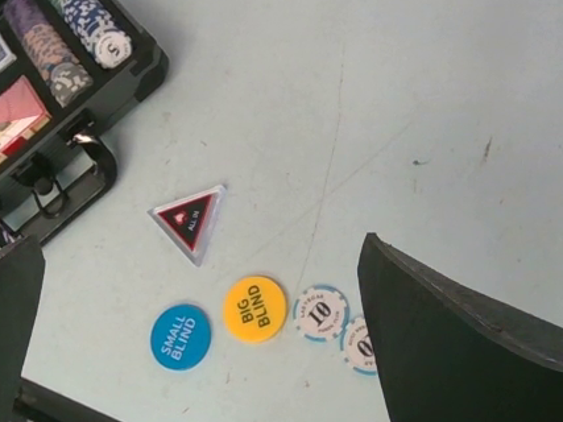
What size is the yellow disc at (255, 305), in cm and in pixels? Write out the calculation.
Physical size ≈ 4.9 cm
Edges: (255, 276), (255, 342)
Size in the image = 342 − 276 = 66 px
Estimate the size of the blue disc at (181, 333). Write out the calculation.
Physical size ≈ 4.9 cm
Edges: (181, 305), (181, 369)
Size in the image = 369 − 305 = 64 px
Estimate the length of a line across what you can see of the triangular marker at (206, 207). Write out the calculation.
Physical size ≈ 6.2 cm
Edges: (172, 239), (226, 190)
Size in the image = √((226 − 172)² + (239 − 190)²) = 73 px
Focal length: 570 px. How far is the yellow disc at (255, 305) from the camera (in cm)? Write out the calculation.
Depth = focal length × physical size ÷ size in the image = 570 × 4.9 ÷ 66 = 42.3 cm
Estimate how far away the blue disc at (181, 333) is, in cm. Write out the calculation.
Depth = focal length × physical size ÷ size in the image = 570 × 4.9 ÷ 64 = 43.6 cm
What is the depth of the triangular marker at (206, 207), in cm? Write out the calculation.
Depth = focal length × physical size ÷ size in the image = 570 × 6.2 ÷ 73 = 48.4 cm
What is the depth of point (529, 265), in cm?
36.9
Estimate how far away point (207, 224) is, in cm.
47.9
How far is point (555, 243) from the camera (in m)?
0.369
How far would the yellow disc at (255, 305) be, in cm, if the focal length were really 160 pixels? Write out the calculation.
Depth = focal length × physical size ÷ size in the image = 160 × 4.9 ÷ 66 = 11.9 cm
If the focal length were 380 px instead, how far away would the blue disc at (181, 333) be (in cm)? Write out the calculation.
Depth = focal length × physical size ÷ size in the image = 380 × 4.9 ÷ 64 = 29.1 cm
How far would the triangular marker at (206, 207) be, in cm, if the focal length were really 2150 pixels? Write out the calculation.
Depth = focal length × physical size ÷ size in the image = 2150 × 6.2 ÷ 73 = 182.6 cm
